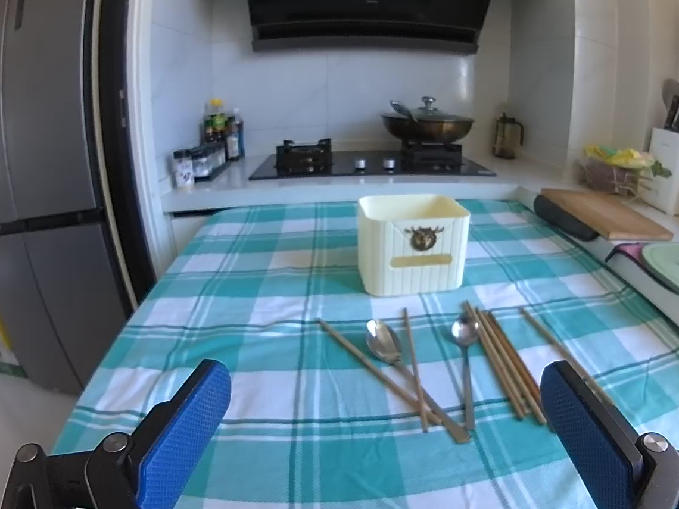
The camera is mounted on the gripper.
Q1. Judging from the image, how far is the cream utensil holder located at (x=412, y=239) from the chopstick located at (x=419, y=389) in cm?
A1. The distance is about 22.4 centimetres.

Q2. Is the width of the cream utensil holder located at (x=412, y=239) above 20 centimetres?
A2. No

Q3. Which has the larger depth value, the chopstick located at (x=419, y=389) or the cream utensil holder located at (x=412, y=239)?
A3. The cream utensil holder is farther.

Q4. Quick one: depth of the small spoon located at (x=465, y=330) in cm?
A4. I'd estimate 46.2 centimetres.

